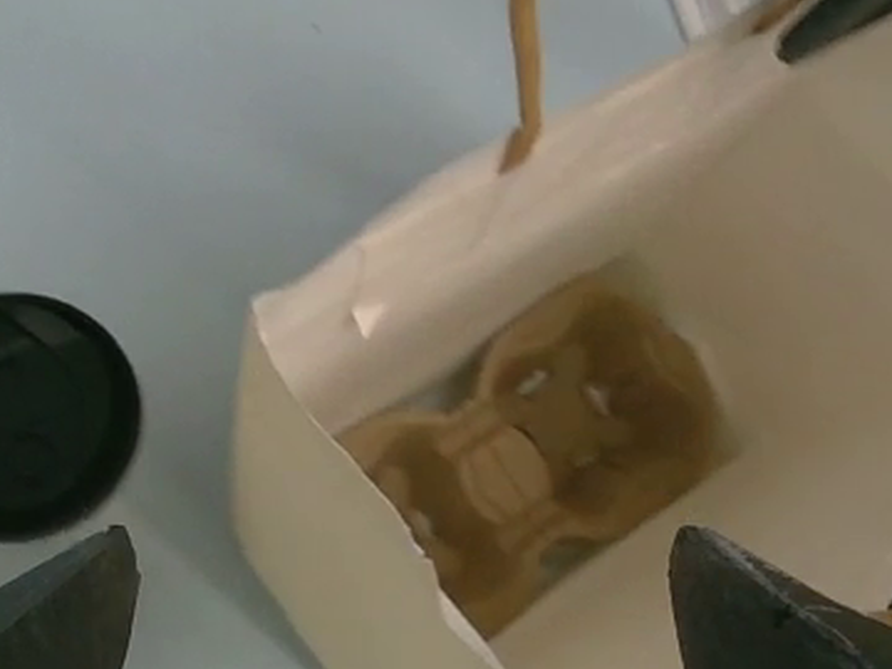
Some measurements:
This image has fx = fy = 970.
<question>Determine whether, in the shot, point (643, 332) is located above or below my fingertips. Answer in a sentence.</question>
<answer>Point (643, 332) appears above the fingertips in the shot.</answer>
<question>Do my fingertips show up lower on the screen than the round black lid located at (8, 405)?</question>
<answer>Yes.</answer>
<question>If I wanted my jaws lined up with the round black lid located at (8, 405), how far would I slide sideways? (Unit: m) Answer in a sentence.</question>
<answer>The left-right offset of the round black lid located at (8, 405) with respect to the end effector is 0.135 m left.</answer>
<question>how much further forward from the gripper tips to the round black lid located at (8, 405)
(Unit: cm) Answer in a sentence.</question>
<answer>Looking down the gripper's axis, the fingertips are behind the round black lid located at (8, 405) by 13.1 cm.</answer>
